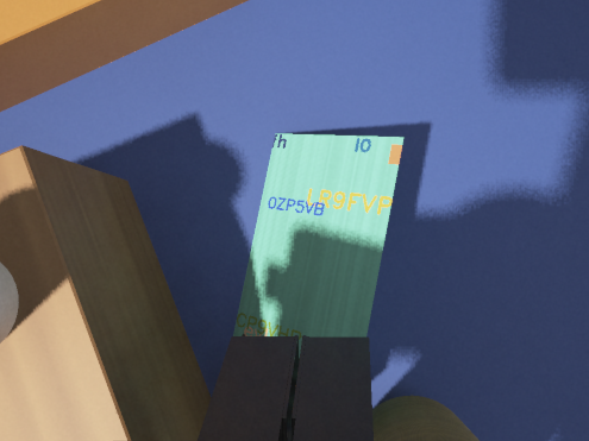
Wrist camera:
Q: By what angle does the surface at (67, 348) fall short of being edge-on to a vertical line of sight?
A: Approx. 90°
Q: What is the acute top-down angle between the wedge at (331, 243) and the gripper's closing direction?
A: Approx. 79°
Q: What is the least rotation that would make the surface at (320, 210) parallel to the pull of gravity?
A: Approx. 49°
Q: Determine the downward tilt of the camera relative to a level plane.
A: Approx. 84°
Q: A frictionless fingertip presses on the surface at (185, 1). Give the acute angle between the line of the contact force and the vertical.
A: Approx. 90°
